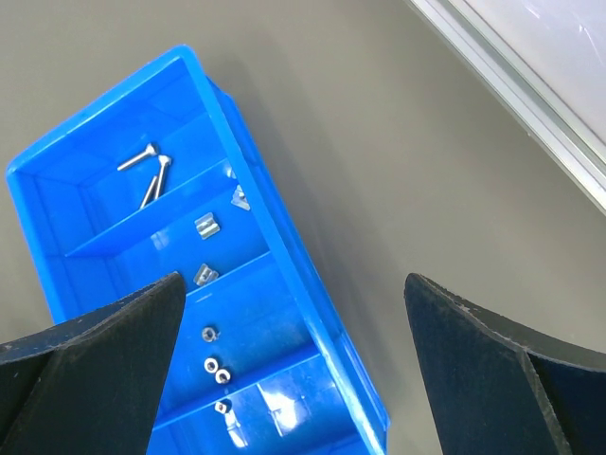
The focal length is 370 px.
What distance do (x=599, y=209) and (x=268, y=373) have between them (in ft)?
0.938

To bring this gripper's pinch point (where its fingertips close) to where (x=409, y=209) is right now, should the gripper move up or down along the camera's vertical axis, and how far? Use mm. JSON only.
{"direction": "up", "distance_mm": 39}

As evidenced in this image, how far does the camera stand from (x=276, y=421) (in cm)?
32.7

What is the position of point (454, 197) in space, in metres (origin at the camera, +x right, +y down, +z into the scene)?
(0.126, -0.028, 0.308)

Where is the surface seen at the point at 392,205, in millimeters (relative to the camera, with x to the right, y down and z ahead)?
(77, -22, 319)

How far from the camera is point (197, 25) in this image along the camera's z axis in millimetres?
377

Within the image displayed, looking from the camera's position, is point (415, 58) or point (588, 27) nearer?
point (588, 27)

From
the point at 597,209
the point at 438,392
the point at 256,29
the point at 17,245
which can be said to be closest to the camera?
the point at 438,392

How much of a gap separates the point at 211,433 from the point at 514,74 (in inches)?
16.21

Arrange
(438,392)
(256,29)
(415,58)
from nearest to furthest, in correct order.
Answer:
1. (438,392)
2. (415,58)
3. (256,29)

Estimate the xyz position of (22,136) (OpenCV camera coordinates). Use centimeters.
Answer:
(-32.3, -10.9, 42.2)

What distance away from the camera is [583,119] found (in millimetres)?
291

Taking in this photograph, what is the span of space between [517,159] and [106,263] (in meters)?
0.383

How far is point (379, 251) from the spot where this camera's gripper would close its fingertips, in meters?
0.183

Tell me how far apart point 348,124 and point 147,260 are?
0.234 m

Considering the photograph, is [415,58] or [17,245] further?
[17,245]

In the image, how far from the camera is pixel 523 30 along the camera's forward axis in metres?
0.303

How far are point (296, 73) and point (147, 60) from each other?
16.7 cm

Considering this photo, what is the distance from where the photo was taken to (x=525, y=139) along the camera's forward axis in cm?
29.8

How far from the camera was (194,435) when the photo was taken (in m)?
0.343

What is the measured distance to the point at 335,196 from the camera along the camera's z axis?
33.1 centimetres

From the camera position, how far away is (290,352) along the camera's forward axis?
32.8cm

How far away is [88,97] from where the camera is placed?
403mm

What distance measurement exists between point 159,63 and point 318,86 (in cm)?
13.8

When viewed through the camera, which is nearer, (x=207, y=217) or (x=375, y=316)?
(x=375, y=316)

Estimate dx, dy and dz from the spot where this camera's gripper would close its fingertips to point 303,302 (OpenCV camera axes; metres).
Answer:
(0.004, 0.027, 0.097)

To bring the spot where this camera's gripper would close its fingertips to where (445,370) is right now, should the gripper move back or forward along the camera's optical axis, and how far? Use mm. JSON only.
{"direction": "back", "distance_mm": 41}
